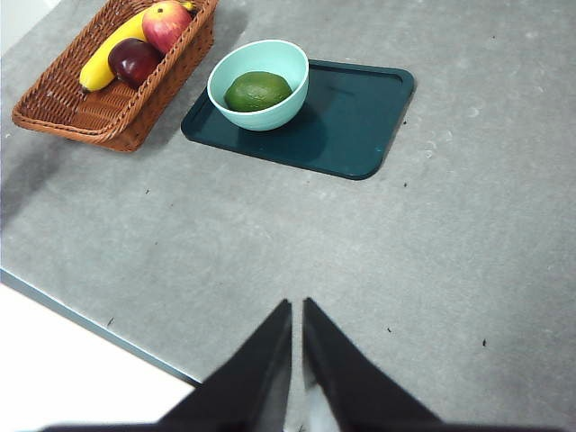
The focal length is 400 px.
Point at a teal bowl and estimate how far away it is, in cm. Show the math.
Location: (263, 63)
Edges: (207, 85), (308, 85)
Span in the image = 308 − 207 = 101 px
Physical span ≈ 12.3 cm
Distance = focal length × physical span / span in the image = 400 × 12.3 / 101 = 48.7 cm
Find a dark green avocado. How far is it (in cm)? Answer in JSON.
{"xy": [258, 91], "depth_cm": 46.4}
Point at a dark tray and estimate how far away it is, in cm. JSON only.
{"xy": [360, 117], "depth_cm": 47.3}
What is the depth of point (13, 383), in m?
0.403
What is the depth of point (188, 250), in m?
0.435
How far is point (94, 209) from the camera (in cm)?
49.7
